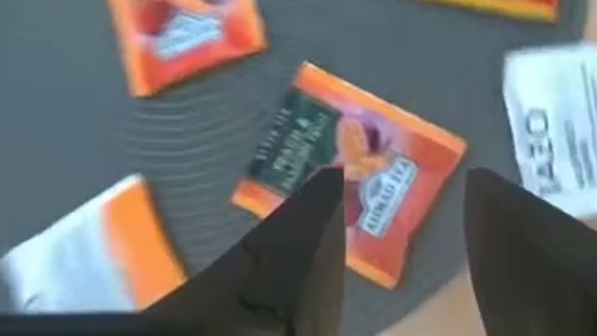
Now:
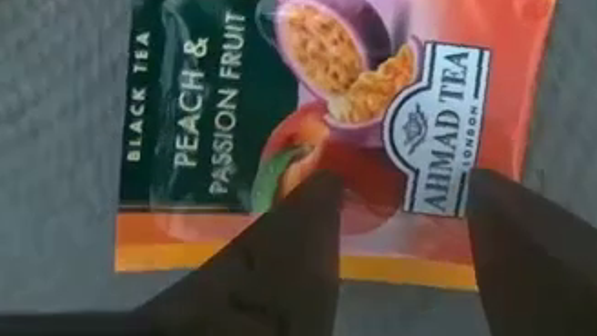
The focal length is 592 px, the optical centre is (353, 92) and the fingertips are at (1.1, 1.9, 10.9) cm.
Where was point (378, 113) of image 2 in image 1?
[363, 176]
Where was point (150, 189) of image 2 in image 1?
[259, 174]
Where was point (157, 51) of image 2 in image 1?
[288, 118]
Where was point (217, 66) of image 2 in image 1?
[308, 133]
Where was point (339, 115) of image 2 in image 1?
[348, 172]
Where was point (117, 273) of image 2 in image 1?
[233, 206]
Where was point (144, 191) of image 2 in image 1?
[257, 173]
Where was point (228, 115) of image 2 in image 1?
[303, 155]
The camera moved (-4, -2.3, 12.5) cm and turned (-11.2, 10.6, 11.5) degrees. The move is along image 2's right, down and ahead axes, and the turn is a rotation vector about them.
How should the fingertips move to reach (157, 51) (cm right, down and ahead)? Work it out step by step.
In image 1: (288, 118)
Lens distortion: too large to triangulate
Depth: about 10.9 cm
Right of the camera = (x - centre x) * depth / focal length = (157 - 353) * 10.9 / 592 = -3.6 cm
Down from the camera = (y - centre y) * depth / focal length = (51 - 92) * 10.9 / 592 = -0.8 cm
Offset = (right, down, depth) - fingertips = (-3.6, -0.8, 10.9) - (1.1, 1.9, 10.9) = (-4.7, -2.7, 0.0) cm
Would the fingertips close on that exact spot? no
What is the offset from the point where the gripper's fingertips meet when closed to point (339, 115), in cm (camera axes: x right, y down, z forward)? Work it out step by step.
In image 1: (348, 172)
Lens distortion: small
Corrected for the turn = (348, 172) rotated by (11.2, -10.6, -11.5) degrees = (243, 67)
Disparity in x = 243 - 339 = -96 px
Pixels from centre = 243 - 353 = -110 px
Depth = (focal length * move right - pixels from centre * move ahead) / disparity = (592 * (-4) - (-110) * 12.5) / (-96) = (-2368 - (-1375)) / (-96) = -993 / (-96) = 10.3 cm
Right of the camera = (x - centre x) * depth / focal length = (339 - 353) * 10.3 / 592 = -0.2 cm
Down from the camera = (y - centre y) * depth / focal length = (115 - 92) * 10.3 / 592 = 0.4 cm
Offset = (right, down, depth) - fingertips = (-0.2, 0.4, 10.3) - (1.1, 1.9, 10.9) = (-1.3, -1.5, -0.6) cm
Would the fingertips close on that exact spot? maybe
